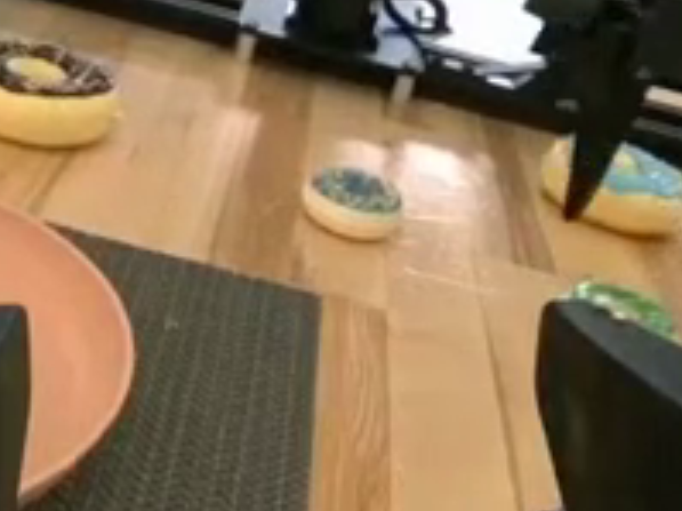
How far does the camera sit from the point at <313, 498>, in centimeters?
approximately 36.3 cm
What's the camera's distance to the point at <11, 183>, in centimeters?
approximately 48.5 cm
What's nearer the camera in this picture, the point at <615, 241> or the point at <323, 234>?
the point at <323, 234>
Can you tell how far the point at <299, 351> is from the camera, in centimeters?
approximately 43.6 cm
